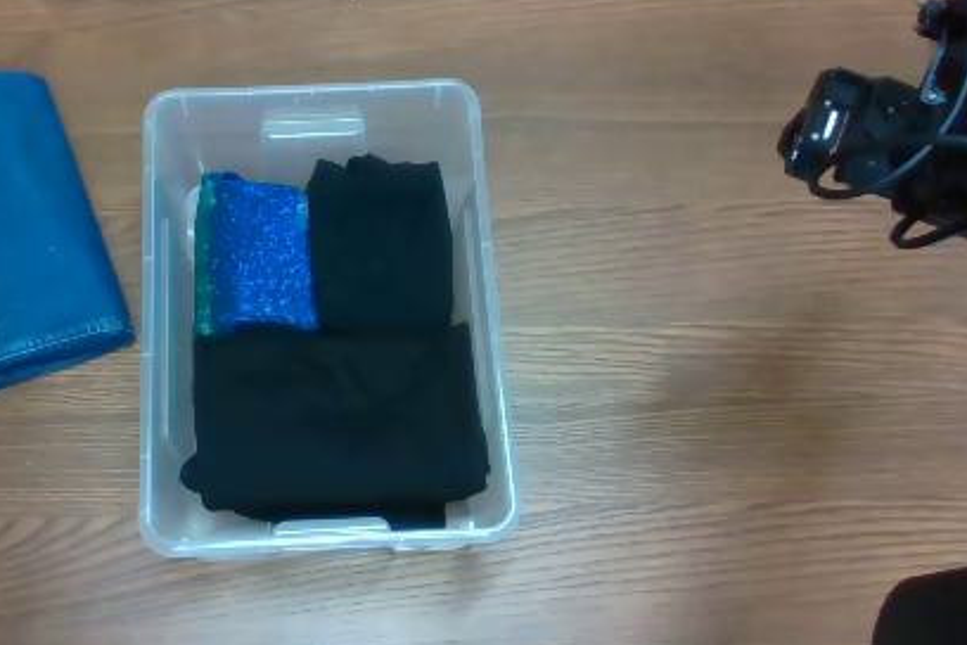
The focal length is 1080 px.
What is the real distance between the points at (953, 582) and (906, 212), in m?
0.29
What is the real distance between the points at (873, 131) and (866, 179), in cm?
2.8
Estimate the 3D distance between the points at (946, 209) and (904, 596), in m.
0.27
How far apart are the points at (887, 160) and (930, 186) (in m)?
0.03
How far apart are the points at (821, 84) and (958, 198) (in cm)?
10.6
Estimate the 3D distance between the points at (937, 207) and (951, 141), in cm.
7.0
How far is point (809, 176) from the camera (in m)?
0.66
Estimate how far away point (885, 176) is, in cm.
64.0
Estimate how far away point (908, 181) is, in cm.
63.0
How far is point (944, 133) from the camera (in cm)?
59.3
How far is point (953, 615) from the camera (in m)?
0.45
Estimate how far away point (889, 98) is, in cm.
63.5
